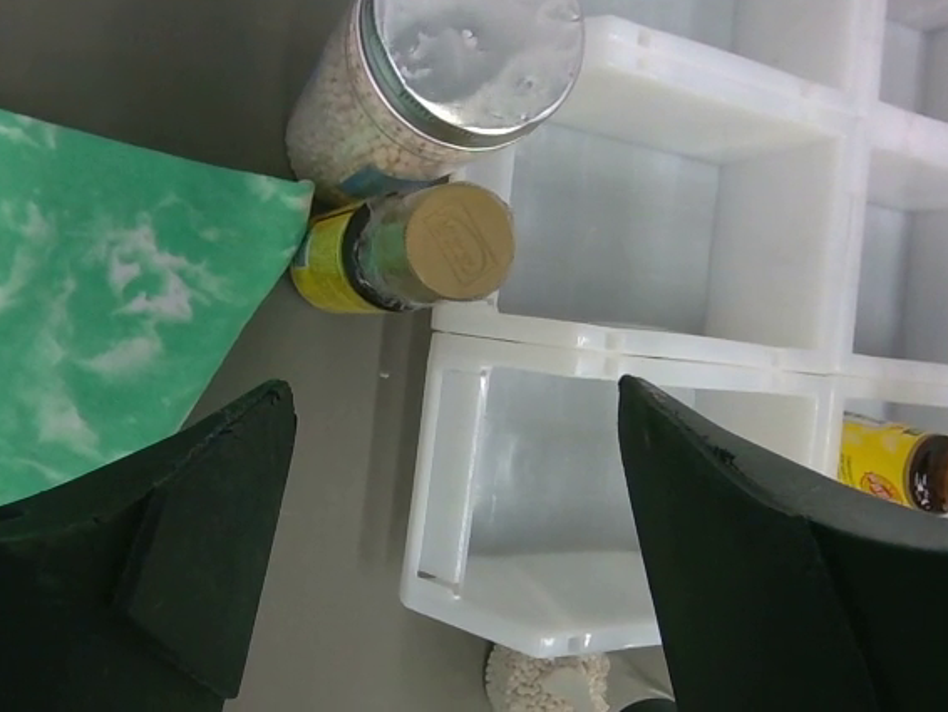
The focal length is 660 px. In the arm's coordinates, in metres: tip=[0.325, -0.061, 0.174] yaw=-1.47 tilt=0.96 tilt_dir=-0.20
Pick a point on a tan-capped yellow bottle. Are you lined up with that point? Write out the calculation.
Tan-capped yellow bottle: pixel (922, 469)
Going straight down, the gripper lands at: (325, 363)
Error right in the picture ≈ 0.237 m
Error up in the picture ≈ -0.047 m
Picture right, in the arm's axes = (cos(yaw), sin(yaw)) = (cos(-1.47), sin(-1.47)) = (0.101, -0.995)
Picture up, in the arm's axes = (-sin(yaw), cos(yaw)) = (0.995, 0.101)
Move = error right · picture right + error up · picture up = 0.237 · (0.101, -0.995) + (-0.047) · (0.995, 0.101) = (-0.023, -0.241) m
New position = tip + move = (0.325, -0.061) + (-0.023, -0.241) = (0.302, -0.302) m
Distance to move = √((-0.023)² + (-0.241)²) = 0.242 m
Lined up (within 0.02 m)? 0.242 ≥ 0.02, so no
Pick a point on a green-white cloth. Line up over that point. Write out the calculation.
Green-white cloth: pixel (89, 272)
Going straight down, the gripper lands at: (325, 363)
Error right in the picture ≈ -0.089 m
Error up in the picture ≈ 0.035 m
Picture right, in the arm's axes = (cos(yaw), sin(yaw)) = (cos(-1.47), sin(-1.47)) = (0.101, -0.995)
Picture up, in the arm's axes = (-sin(yaw), cos(yaw)) = (0.995, 0.101)
Move = error right · picture right + error up · picture up = -0.089 · (0.101, -0.995) + 0.035 · (0.995, 0.101) = (0.026, 0.092) m
New position = tip + move = (0.325, -0.061) + (0.026, 0.092) = (0.351, 0.031) m
Distance to move = √(0.026² + 0.092²) = 0.096 m
Lined up before moving (within 0.02 m)? 0.096 ≥ 0.02, so no
